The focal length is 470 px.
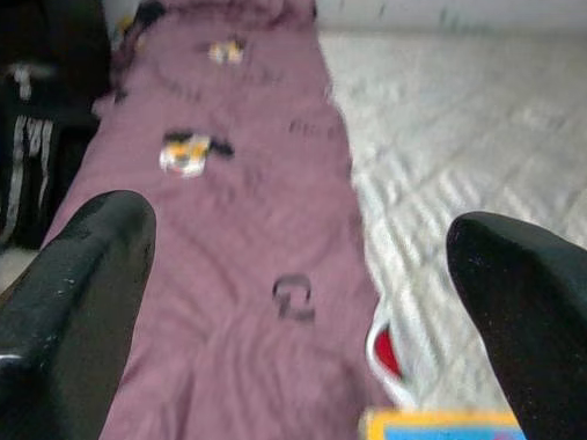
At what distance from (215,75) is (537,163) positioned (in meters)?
0.65

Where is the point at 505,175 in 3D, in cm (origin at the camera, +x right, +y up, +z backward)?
(35.3, 7.5, -79.7)

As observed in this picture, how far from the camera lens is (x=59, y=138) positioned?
1.02m

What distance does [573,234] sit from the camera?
68.3cm

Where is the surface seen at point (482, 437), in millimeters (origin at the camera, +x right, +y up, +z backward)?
(167, -193, -434)

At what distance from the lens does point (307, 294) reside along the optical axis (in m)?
0.52

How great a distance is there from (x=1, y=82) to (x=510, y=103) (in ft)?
3.71

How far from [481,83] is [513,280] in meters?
1.16

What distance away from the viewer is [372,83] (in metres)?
1.08

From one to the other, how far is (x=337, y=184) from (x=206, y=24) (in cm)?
75.4

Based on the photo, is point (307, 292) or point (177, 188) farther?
point (177, 188)

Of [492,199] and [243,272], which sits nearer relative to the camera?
[243,272]

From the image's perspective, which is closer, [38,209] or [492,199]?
[492,199]

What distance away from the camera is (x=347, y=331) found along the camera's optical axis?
19.23 inches

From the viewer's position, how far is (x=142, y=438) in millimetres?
359

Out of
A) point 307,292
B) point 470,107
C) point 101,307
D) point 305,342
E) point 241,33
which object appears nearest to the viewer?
point 101,307

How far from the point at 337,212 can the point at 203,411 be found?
1.077ft

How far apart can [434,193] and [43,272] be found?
2.394 ft

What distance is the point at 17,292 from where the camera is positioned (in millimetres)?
62

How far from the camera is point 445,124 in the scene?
937 millimetres

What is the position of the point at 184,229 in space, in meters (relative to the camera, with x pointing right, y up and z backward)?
(-0.143, -0.012, -0.613)

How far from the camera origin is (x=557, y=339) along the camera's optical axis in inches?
2.73

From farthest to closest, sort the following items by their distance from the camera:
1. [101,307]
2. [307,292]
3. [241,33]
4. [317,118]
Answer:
1. [241,33]
2. [317,118]
3. [307,292]
4. [101,307]
